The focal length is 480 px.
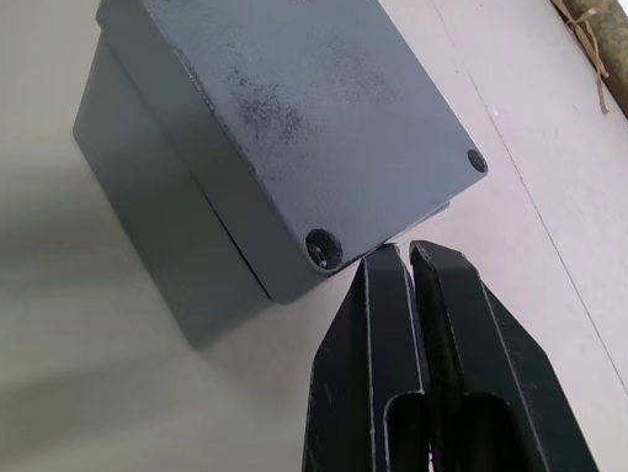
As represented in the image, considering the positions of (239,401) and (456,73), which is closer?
(239,401)

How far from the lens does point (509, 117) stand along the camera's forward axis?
0.279 meters

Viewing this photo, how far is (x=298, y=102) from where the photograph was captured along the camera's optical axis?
0.098 m

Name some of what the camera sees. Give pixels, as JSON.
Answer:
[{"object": "box", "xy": [163, 223]}]

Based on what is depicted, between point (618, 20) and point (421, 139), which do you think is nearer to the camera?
point (421, 139)

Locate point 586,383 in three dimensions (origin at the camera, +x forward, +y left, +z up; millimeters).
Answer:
(203, -120, -65)

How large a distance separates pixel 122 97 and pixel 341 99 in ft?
0.155

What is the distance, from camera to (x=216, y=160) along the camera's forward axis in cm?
9.0

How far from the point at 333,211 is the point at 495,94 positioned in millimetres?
235

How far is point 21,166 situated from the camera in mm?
114

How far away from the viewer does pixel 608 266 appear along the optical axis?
26.8 centimetres

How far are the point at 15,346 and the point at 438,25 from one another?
26.9 centimetres

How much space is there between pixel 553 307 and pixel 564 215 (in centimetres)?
7.5

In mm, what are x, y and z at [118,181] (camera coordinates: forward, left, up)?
(117, 46, 13)

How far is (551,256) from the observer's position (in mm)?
235

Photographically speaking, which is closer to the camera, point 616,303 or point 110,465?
point 110,465

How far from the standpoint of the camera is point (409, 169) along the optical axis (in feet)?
0.357

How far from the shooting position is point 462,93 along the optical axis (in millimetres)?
258
